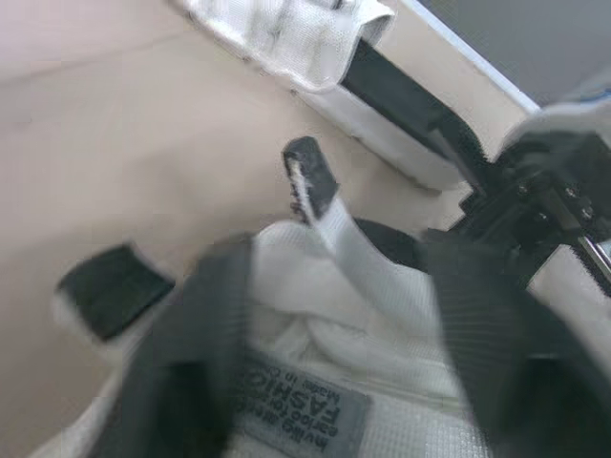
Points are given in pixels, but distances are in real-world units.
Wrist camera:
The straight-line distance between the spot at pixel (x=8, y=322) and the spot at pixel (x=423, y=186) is 22.3 cm.
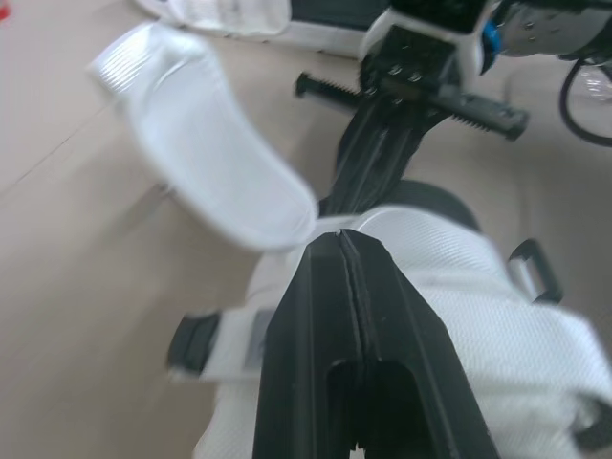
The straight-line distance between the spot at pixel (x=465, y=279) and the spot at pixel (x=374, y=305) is 4.7 cm.
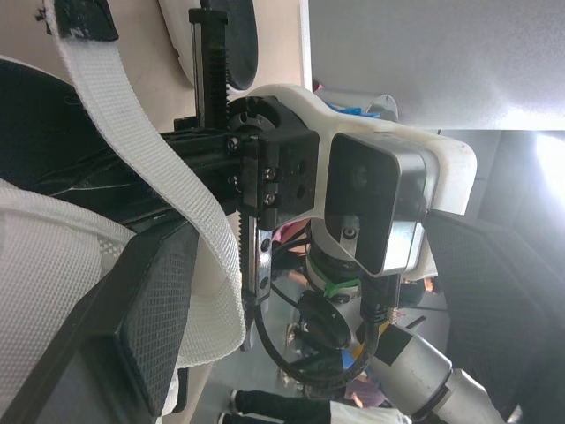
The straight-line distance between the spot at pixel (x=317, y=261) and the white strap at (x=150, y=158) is 21.2 cm.
